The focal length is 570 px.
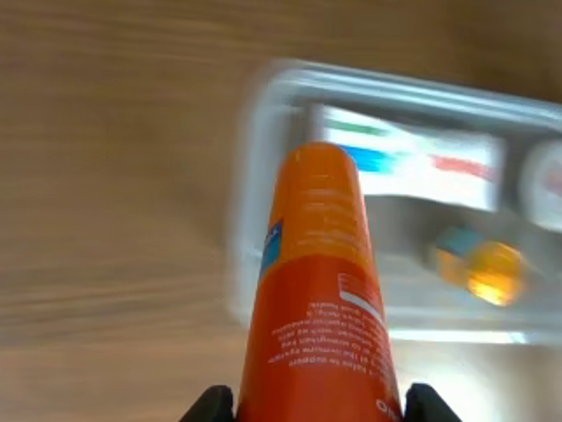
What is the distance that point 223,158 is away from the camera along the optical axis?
0.36 meters

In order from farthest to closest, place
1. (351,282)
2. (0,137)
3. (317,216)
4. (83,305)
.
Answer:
(83,305) > (0,137) > (317,216) > (351,282)

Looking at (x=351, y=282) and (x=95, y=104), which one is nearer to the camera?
(x=351, y=282)

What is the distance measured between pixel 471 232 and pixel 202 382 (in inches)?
8.27

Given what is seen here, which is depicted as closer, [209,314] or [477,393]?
[209,314]

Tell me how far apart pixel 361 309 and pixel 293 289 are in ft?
0.04

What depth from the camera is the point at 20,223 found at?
1.119 feet

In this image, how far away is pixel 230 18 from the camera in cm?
34.9

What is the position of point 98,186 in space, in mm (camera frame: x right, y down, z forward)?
(-108, -15, 348)

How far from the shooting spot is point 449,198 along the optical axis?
0.36 meters

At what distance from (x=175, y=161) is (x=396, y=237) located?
159 mm

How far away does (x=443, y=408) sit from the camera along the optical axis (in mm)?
81

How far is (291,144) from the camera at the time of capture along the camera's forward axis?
1.210 feet

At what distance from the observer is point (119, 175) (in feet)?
1.15

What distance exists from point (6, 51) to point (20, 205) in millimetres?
86

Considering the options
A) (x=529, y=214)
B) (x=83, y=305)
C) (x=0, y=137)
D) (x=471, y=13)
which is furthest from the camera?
(x=529, y=214)

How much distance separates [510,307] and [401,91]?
18.8 cm

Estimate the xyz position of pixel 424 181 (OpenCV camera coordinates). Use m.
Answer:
(0.090, -0.019, 0.351)

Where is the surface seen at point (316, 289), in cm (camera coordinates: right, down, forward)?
(0.7, 1.5, 10.7)

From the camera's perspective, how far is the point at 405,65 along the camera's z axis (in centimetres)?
37.7

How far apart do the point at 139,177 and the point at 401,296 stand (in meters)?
0.20

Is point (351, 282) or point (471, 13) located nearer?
point (351, 282)

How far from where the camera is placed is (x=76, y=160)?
0.34 meters
